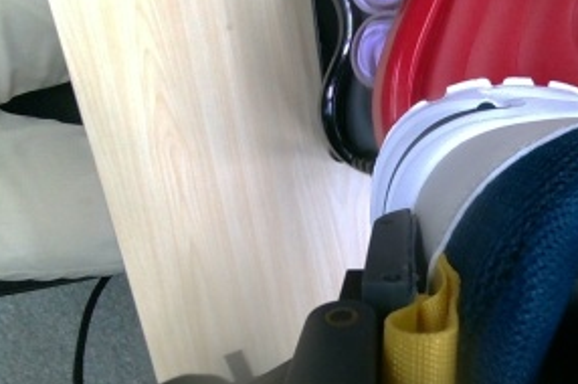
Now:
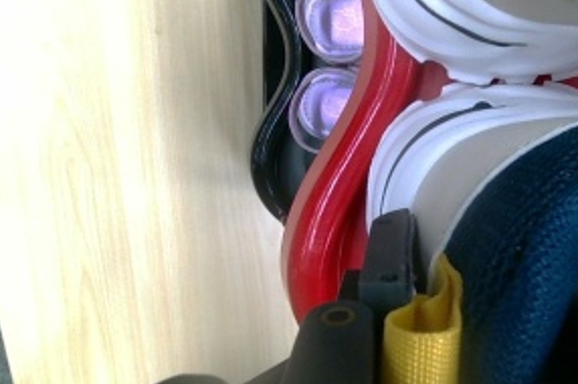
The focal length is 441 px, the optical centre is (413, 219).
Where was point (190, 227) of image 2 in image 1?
[273, 196]
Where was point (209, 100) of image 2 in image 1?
[276, 81]
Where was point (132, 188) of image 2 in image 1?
[222, 166]
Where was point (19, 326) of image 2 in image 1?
[147, 295]
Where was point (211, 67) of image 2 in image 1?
[274, 52]
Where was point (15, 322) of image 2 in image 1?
[144, 292]
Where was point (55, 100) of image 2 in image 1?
[157, 97]
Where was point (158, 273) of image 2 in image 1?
[251, 240]
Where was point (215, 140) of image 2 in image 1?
[285, 116]
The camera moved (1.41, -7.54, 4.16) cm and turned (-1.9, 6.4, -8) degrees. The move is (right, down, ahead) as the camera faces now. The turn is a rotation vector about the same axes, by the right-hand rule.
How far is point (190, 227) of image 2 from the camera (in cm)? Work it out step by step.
In image 1: (273, 196)
Lens distortion: small
Corrected for the turn = (273, 196) rotated by (1.9, -6.4, 8) degrees = (222, 156)
Shift in y = 156 − 227 = -71 px
Pixels from centre = 156 − 219 = -63 px
Depth = (focal length × move down − pixels from centre × move ahead) / shift = (441 × (-7.54) − (-63) × 4.16) / (-71) = (-3325.14 − (-262.08)) / (-71) = -3063.06 / (-71) = 43.1 cm
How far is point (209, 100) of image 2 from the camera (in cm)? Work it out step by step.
In image 1: (276, 81)
Lens distortion: small
Corrected for the turn = (276, 81) rotated by (1.9, -6.4, 8) degrees = (241, 37)
Shift in y = 37 − 100 = -63 px
Pixels from centre = 37 − 219 = -182 px
Depth = (focal length × move down − pixels from centre × move ahead) / shift = (441 × (-7.54) − (-182) × 4.16) / (-63) = (-3325.14 − (-757.12)) / (-63) = -2568.02 / (-63) = 40.8 cm
